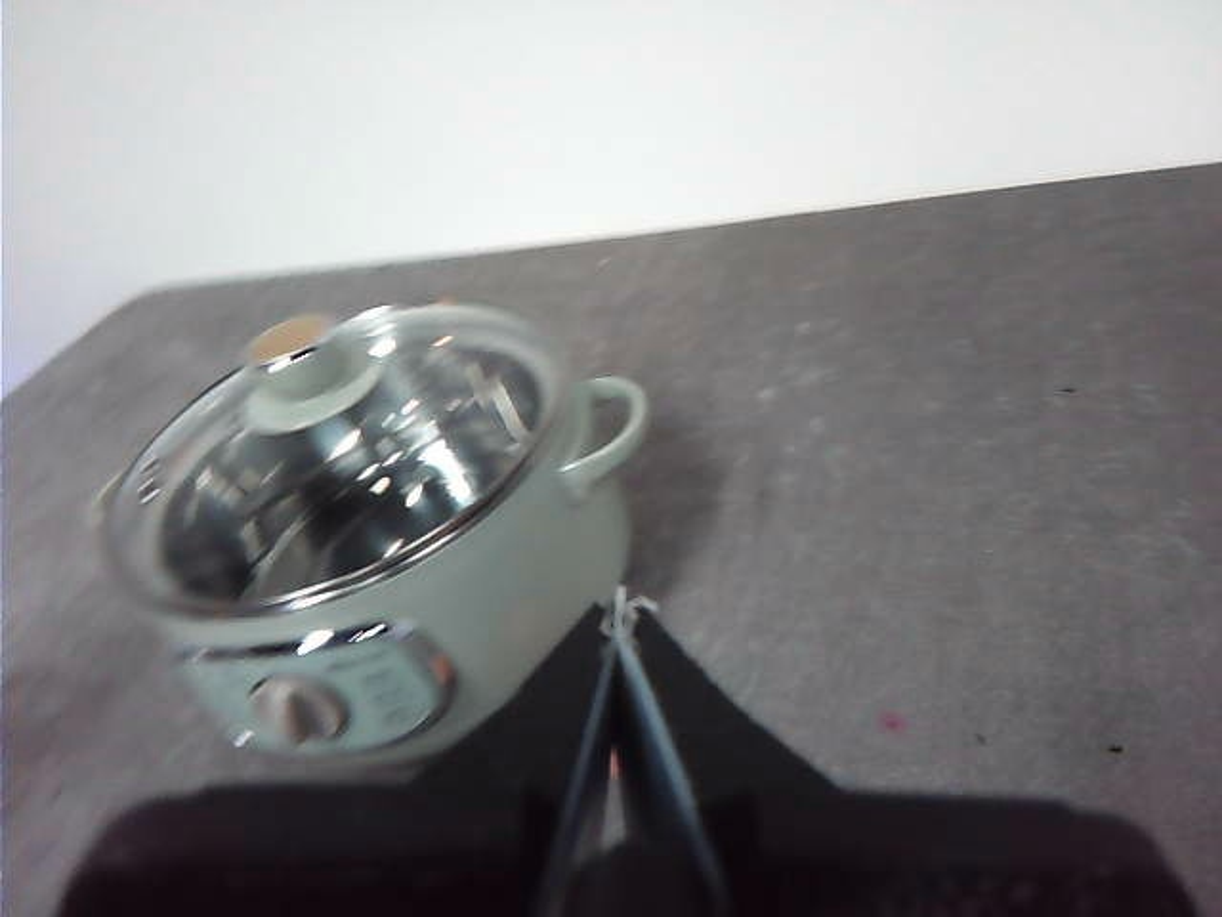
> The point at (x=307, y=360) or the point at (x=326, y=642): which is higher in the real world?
point at (x=307, y=360)
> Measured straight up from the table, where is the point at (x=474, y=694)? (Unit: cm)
5.1
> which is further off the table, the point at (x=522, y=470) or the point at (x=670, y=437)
point at (x=522, y=470)
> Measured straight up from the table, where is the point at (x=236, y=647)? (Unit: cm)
11.8
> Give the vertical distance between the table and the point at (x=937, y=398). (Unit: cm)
0.0
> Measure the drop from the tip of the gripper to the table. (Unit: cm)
26.0
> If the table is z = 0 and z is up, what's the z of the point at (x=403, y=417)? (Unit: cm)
9.1
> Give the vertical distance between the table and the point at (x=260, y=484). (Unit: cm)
9.1
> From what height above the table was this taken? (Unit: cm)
36.2
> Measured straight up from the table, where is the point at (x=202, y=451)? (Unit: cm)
12.3
